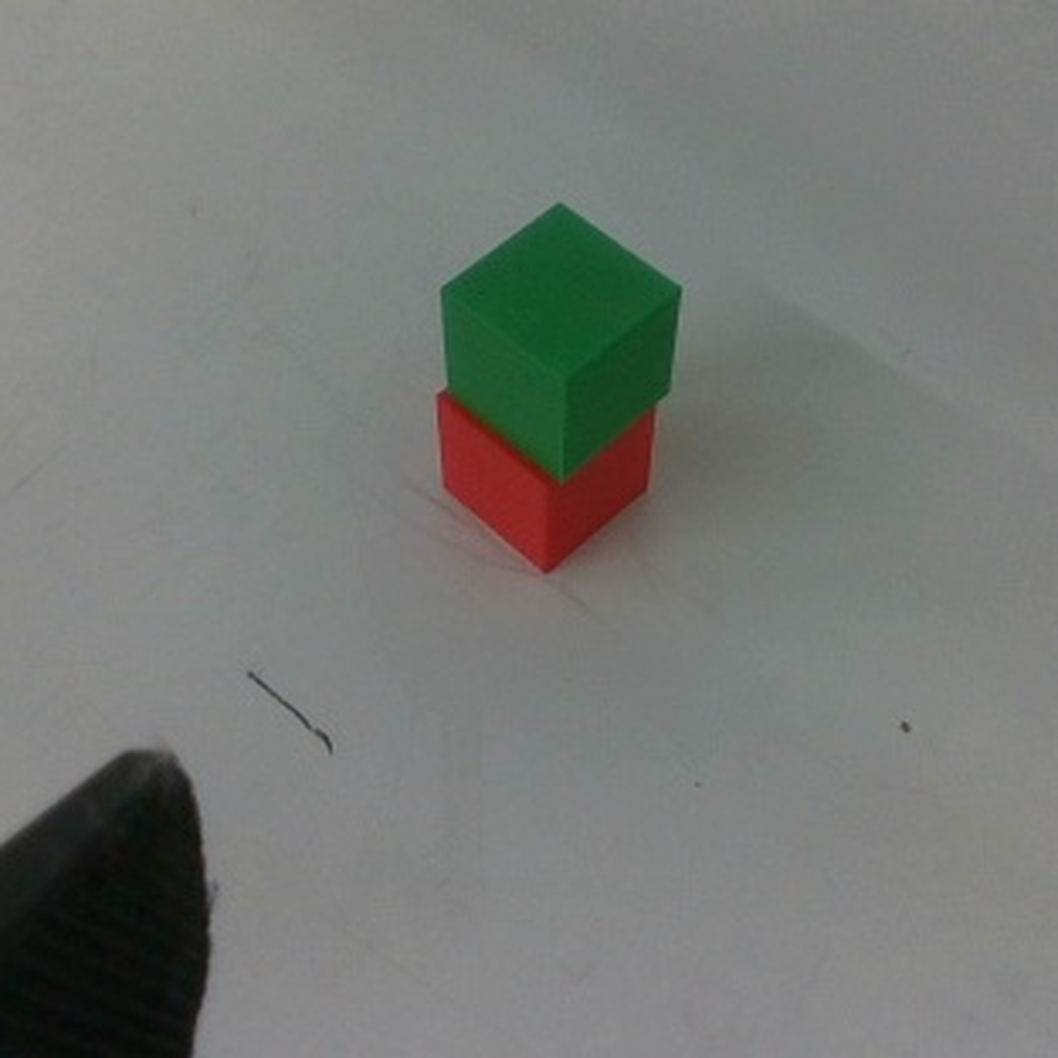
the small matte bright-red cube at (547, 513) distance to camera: 48.2 centimeters
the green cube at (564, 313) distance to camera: 43.4 centimeters
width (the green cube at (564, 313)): 7.0 centimeters
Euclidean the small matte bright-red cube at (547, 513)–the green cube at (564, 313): 7.6 centimeters
